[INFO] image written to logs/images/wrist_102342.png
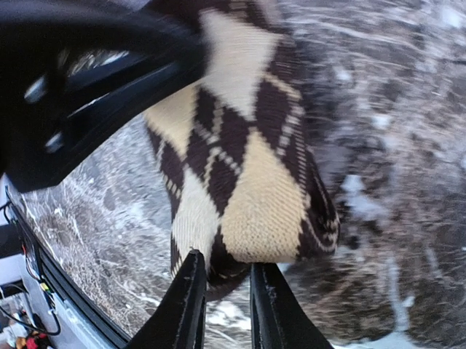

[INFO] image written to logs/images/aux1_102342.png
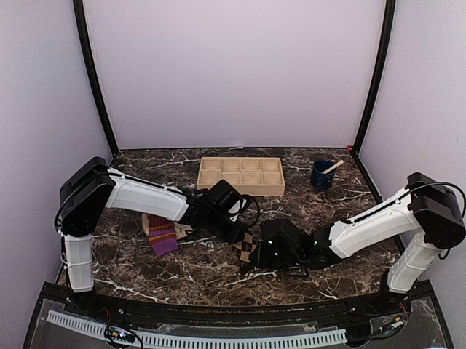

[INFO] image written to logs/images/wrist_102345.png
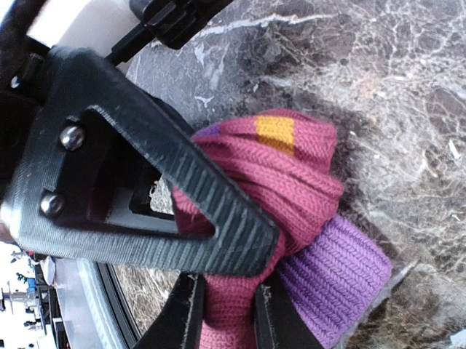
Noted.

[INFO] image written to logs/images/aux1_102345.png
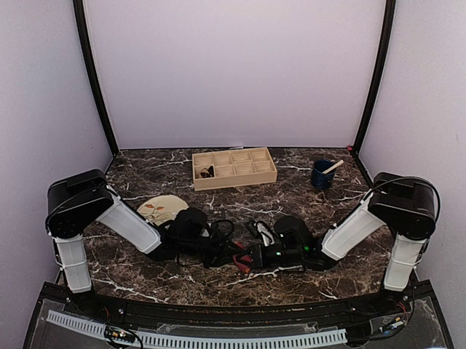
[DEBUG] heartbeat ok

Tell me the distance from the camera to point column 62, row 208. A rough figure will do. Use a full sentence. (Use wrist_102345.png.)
Along the camera's viewing axis, point column 62, row 208 is 7 cm out.
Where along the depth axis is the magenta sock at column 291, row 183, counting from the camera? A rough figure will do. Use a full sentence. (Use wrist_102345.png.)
From where the picture was taken, the magenta sock at column 291, row 183 is about 6 cm away.
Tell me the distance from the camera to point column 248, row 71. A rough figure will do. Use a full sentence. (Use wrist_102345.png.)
The z-distance from the camera to point column 248, row 71 is 11 cm.
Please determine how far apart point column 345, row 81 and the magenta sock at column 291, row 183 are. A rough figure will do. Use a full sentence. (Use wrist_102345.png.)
The magenta sock at column 291, row 183 lies at a distance from point column 345, row 81 of about 5 cm.
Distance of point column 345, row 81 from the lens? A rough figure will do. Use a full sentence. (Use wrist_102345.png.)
Along the camera's viewing axis, point column 345, row 81 is 8 cm out.
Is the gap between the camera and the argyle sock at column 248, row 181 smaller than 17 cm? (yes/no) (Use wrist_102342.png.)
Yes.
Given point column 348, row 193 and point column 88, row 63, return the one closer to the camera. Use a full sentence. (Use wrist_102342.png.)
Out of point column 348, row 193 and point column 88, row 63, closest to the camera is point column 348, row 193.
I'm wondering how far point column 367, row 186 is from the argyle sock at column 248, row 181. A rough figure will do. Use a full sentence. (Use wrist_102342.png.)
Taking depth into account, the argyle sock at column 248, row 181 and point column 367, row 186 are 4 cm apart.
